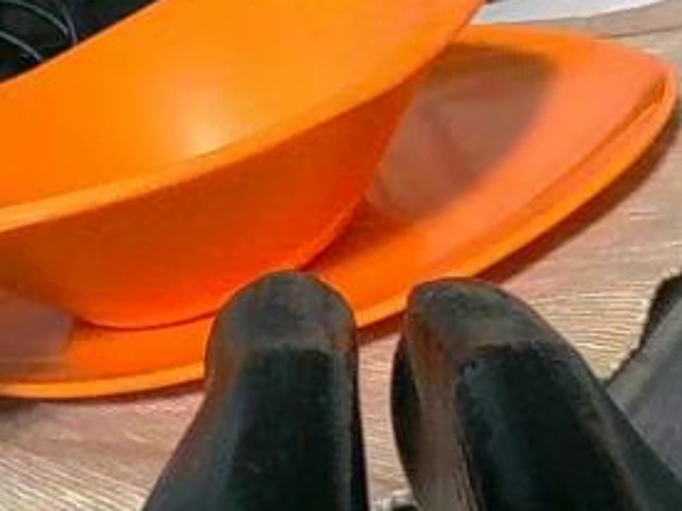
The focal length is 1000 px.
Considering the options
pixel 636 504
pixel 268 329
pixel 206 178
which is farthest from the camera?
pixel 206 178

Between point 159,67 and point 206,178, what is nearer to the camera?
point 206,178

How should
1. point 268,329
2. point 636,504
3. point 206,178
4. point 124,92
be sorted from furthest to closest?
point 124,92, point 206,178, point 268,329, point 636,504

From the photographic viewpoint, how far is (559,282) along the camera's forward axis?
0.205 metres

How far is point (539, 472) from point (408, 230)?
17.5cm

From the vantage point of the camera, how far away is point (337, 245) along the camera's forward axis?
0.251 metres

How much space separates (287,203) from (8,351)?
0.294 feet

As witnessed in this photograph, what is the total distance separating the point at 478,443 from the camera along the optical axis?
73 mm

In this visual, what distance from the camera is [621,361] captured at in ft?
0.585

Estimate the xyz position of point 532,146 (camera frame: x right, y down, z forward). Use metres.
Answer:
(0.048, -0.027, 0.251)

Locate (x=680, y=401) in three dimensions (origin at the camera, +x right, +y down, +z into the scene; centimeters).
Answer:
(6.4, 2.8, 19.1)

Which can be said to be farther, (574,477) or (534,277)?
(534,277)

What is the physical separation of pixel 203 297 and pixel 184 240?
2.7 cm

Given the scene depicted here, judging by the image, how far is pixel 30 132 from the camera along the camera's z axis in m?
0.320

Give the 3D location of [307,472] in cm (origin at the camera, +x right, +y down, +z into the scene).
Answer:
(-0.2, 1.5, 6.7)

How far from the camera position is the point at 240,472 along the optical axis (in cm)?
6.7

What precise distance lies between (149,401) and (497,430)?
15.7 centimetres

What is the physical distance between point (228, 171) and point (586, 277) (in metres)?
0.075

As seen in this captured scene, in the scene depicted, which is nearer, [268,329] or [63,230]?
[268,329]

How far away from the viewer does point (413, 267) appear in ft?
0.729

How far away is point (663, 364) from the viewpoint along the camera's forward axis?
0.612 feet

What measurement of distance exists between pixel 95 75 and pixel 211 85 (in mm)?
43

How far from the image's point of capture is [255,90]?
1.038 ft
